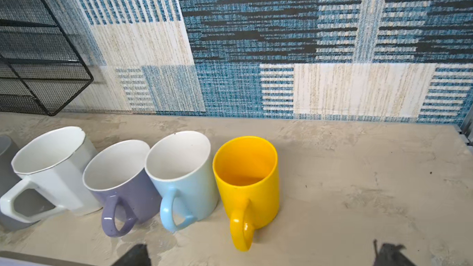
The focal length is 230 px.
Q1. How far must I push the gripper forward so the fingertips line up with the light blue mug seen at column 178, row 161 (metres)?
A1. 0.224 m.

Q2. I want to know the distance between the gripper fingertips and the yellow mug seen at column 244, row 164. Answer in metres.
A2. 0.250 m.

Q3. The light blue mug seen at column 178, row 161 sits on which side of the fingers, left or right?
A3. Left.

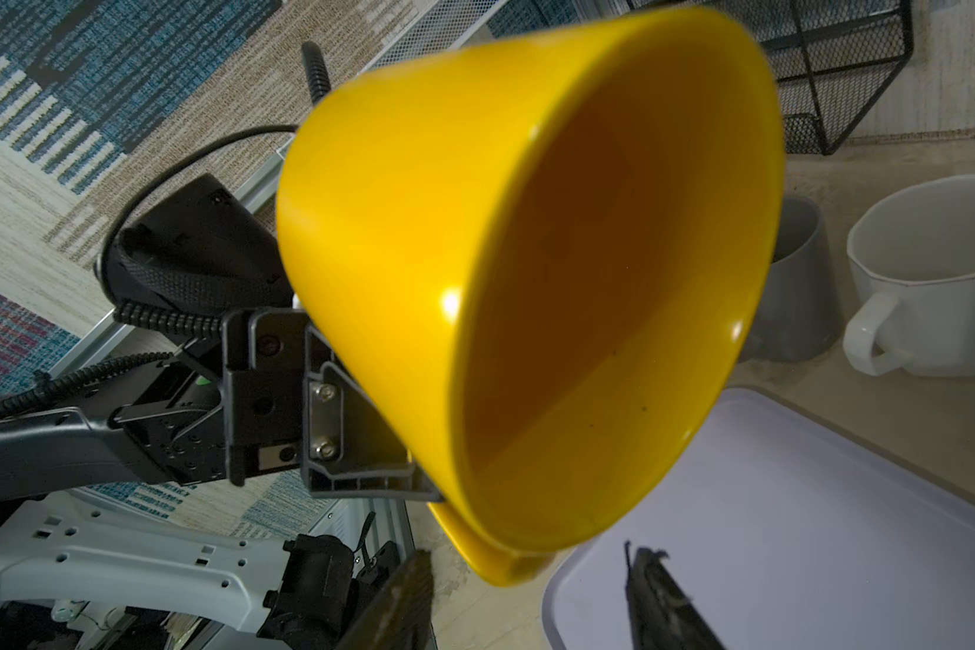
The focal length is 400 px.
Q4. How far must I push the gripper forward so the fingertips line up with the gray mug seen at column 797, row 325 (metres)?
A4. 0.235 m.

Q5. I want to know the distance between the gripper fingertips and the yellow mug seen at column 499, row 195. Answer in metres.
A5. 0.084 m.

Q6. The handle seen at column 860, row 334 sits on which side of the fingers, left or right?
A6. Right.

